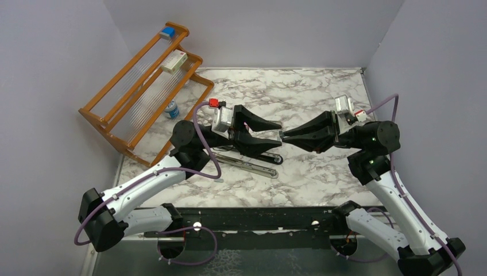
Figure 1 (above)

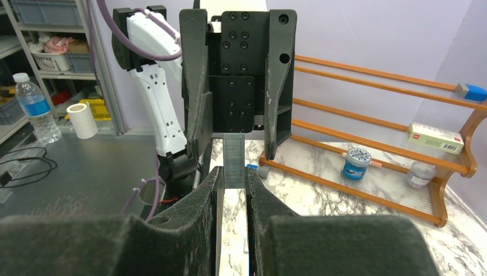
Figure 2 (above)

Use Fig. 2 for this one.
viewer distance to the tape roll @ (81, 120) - 31.6 in
